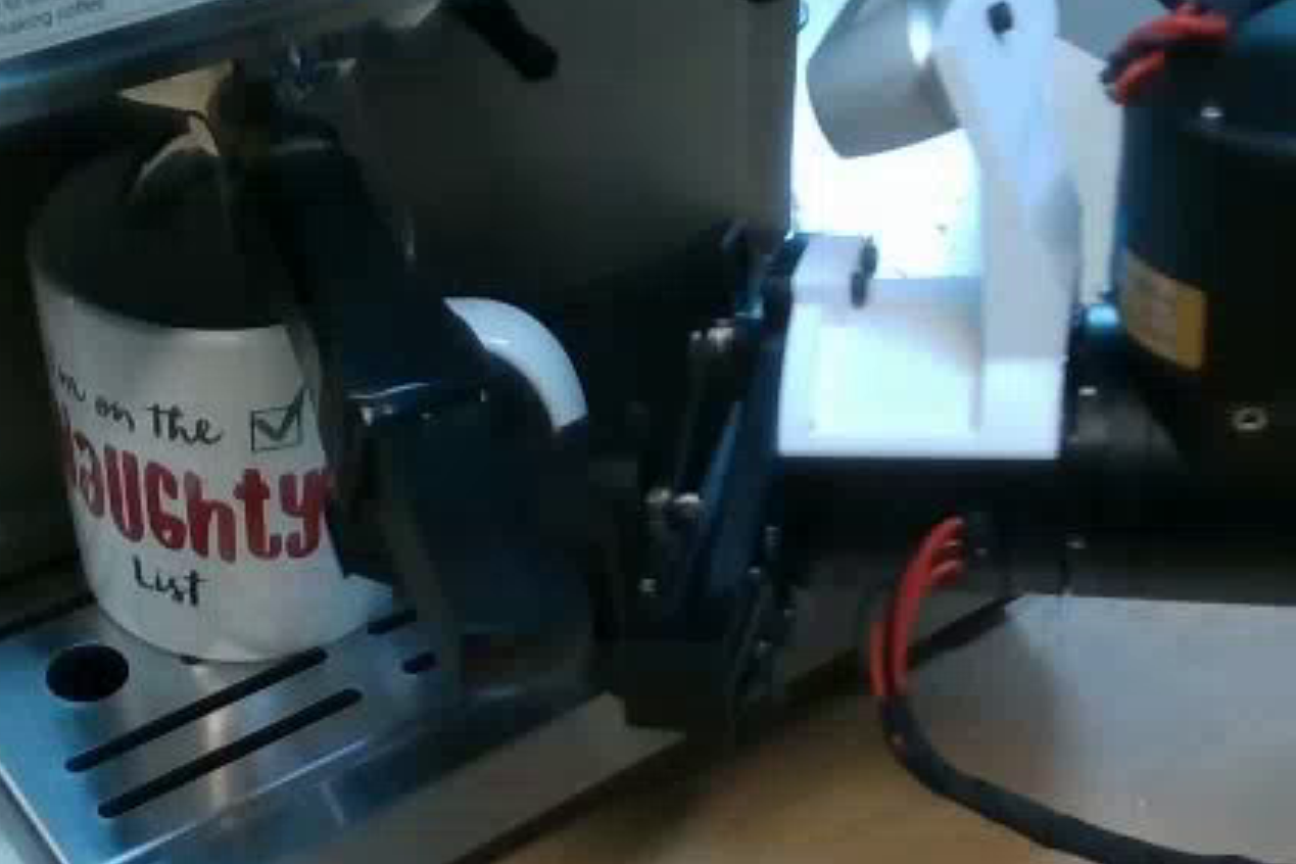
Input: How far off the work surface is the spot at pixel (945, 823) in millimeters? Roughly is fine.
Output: 0 mm
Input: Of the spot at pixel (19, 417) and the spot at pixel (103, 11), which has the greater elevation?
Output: the spot at pixel (103, 11)
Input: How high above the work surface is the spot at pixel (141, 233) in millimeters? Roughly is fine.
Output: 150 mm
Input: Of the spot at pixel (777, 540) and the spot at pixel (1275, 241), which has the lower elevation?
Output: the spot at pixel (777, 540)
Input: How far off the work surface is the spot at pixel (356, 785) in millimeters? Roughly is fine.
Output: 54 mm
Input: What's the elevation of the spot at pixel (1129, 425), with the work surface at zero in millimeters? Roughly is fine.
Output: 169 mm
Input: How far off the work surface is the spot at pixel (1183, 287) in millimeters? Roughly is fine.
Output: 200 mm
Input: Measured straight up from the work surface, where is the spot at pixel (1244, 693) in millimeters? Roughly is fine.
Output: 0 mm
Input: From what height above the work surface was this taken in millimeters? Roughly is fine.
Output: 369 mm
